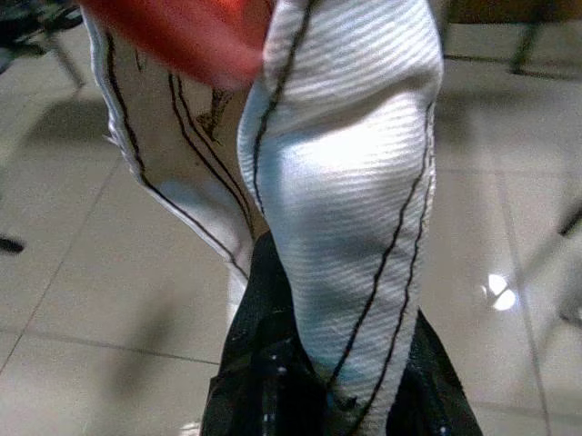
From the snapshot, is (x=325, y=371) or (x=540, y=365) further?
(x=540, y=365)

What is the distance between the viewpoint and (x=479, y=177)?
89.9cm

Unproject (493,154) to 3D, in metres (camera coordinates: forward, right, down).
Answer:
(0.925, 0.532, -0.163)

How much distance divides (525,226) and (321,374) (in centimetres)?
92.4

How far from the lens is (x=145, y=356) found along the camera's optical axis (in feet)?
2.715

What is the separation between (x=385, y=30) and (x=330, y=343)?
5.6cm

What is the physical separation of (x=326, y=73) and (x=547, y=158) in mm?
1050

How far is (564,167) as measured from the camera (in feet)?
2.843

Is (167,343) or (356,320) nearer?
(356,320)

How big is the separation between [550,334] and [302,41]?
2.761ft

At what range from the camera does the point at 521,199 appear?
848 mm

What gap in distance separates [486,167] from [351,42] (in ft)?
3.228

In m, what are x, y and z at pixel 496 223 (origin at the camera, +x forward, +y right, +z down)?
(0.830, 0.483, 0.015)

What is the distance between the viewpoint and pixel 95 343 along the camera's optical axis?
34.22 inches

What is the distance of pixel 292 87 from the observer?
0.068 m

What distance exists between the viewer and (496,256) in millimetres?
792

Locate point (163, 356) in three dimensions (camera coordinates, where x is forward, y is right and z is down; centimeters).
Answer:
(82.1, -28.6, 31.8)

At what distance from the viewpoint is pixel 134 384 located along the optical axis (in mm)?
804

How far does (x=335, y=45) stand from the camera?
6.5 centimetres
